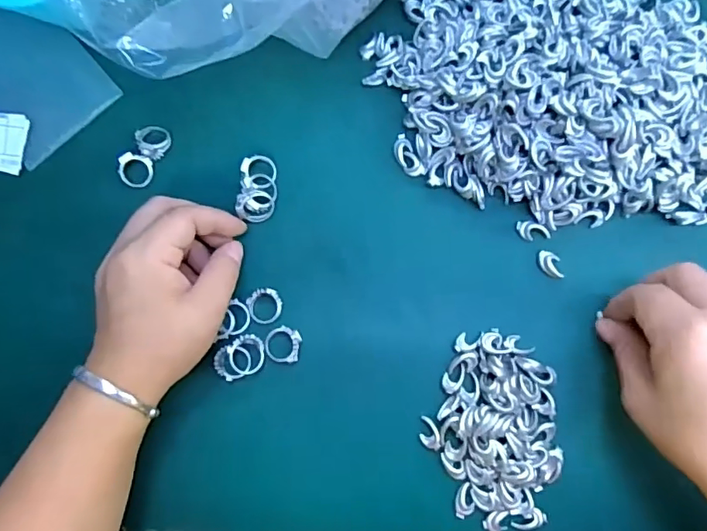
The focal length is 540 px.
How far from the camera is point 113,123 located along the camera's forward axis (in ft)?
1.197

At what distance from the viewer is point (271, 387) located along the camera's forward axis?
33.1 cm

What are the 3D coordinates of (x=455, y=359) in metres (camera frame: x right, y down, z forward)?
(0.063, 0.058, 0.325)

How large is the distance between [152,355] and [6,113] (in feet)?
0.680

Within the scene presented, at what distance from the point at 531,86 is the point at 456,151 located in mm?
56

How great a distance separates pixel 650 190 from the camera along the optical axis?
0.327 meters

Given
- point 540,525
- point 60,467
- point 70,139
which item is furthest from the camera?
point 70,139

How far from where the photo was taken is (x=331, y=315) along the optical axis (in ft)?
1.094

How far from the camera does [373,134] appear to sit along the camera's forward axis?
35.9 cm

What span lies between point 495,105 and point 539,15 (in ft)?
0.212

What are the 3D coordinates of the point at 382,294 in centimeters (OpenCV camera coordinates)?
(1.9, 1.9, 33.5)

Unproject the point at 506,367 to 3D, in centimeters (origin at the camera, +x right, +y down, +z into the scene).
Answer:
(9.2, 6.2, 31.9)

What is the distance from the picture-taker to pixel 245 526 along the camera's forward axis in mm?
320

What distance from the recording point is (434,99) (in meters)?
0.344

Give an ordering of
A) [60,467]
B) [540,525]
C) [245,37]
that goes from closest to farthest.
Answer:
[245,37] < [60,467] < [540,525]

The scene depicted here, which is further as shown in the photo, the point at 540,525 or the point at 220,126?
the point at 220,126

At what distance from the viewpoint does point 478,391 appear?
1.049 ft

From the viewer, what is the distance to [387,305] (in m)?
0.334

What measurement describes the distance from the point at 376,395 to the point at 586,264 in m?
0.155

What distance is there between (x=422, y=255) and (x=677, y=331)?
0.477 ft

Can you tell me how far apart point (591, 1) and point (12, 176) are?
394 millimetres

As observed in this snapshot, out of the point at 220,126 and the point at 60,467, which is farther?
the point at 220,126

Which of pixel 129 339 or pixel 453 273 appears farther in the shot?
pixel 453 273
